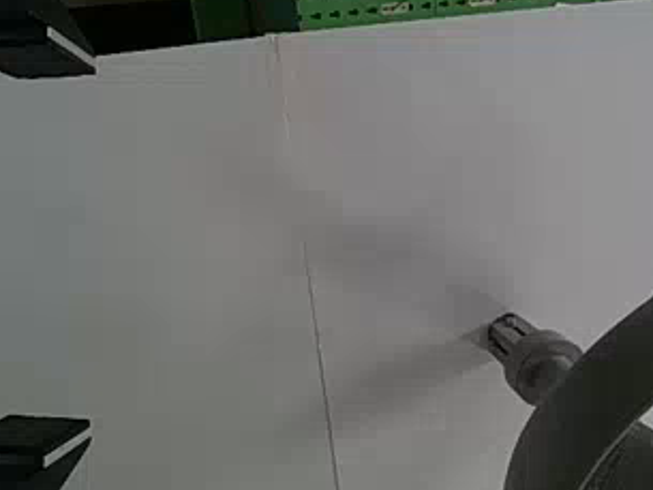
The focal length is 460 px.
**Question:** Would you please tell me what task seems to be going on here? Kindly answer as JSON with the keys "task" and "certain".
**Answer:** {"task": "possibly handling or approaching a curved part with a slotted stub on a pale surface", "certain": false}

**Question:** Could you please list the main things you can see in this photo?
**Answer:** Pale flat surface, dark gripper fingers, curved dark part, slotted stub, patterned strip

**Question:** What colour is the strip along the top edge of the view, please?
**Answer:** Green

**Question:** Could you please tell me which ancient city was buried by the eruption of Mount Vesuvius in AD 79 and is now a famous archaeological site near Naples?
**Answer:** The city was Pompeii, although nearby Herculaneum was buried by the same eruption.

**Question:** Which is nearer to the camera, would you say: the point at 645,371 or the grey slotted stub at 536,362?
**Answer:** The point at 645,371 is nearer.

